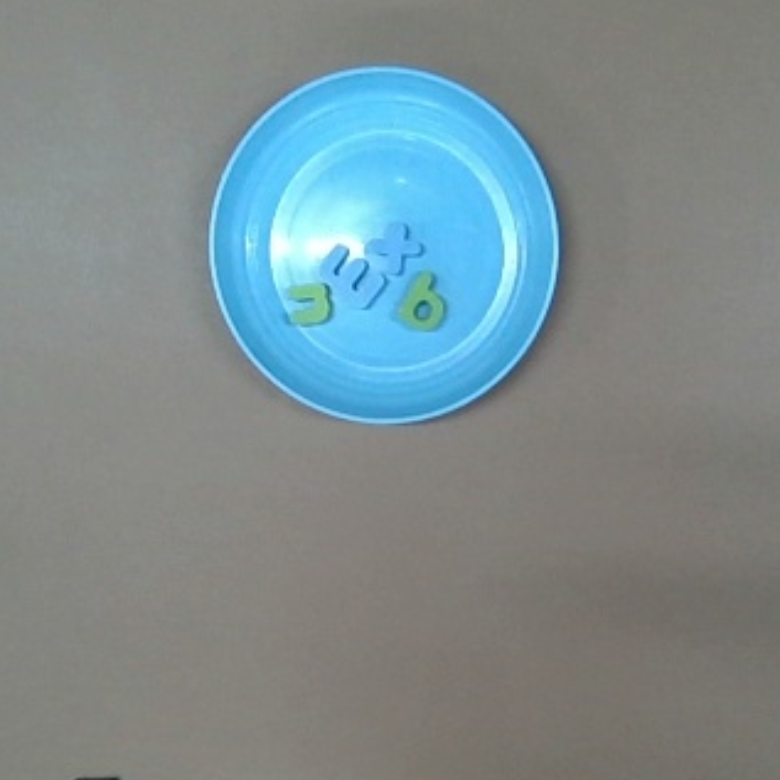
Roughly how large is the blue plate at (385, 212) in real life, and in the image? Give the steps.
Physical size ≈ 20.0 cm
Opposite edges: (383, 67), (383, 421)
Size in pixels = 421 - 67 = 354 px
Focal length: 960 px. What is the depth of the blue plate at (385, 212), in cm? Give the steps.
Depth = focal length · physical size / size in pixels = 960 · 20.0 / 354 = 54.2 cm
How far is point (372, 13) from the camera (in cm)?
54.7
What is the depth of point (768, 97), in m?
0.555
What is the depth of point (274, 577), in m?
0.598
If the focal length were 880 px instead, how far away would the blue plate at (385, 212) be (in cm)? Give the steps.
Depth = focal length · physical size / size in pixels = 880 · 20.0 / 354 = 49.7 cm
